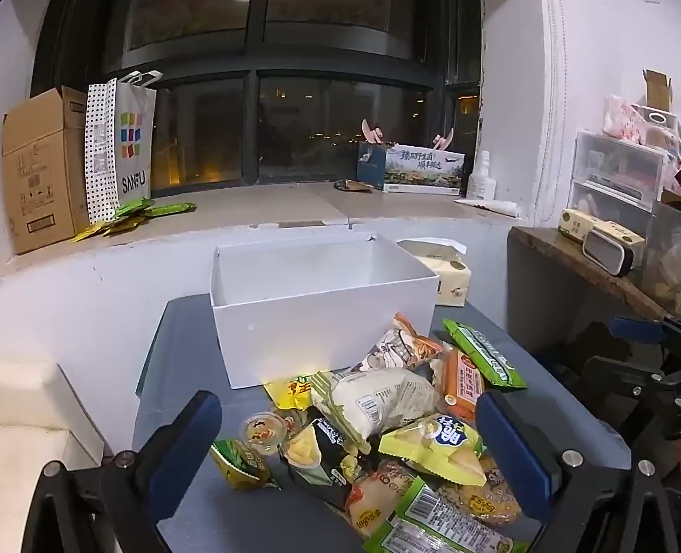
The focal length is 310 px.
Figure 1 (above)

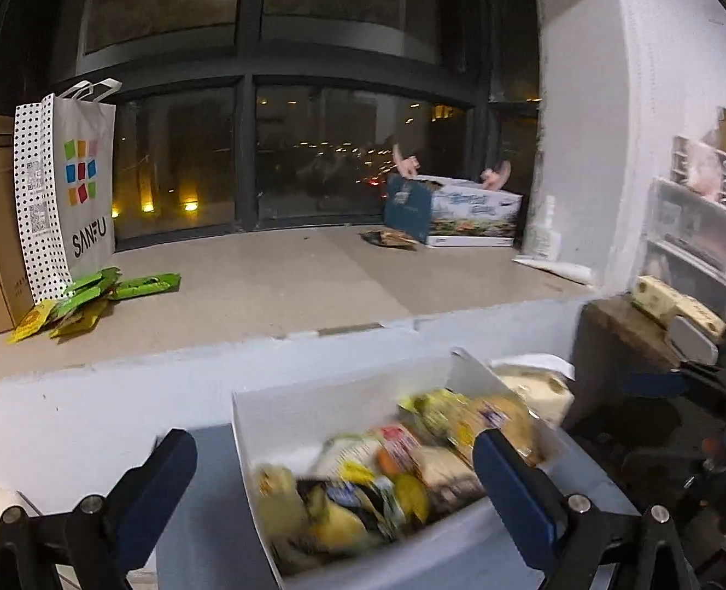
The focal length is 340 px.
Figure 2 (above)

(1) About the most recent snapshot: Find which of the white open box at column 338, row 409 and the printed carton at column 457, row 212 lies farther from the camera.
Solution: printed carton
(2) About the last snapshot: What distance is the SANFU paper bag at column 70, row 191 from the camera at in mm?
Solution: 449
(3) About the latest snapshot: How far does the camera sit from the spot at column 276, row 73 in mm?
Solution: 699
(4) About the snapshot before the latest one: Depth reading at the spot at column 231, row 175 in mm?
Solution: 1031
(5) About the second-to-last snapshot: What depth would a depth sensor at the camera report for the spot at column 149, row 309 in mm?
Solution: 553
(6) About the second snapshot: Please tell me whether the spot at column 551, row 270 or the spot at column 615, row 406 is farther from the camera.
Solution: spot at column 615, row 406
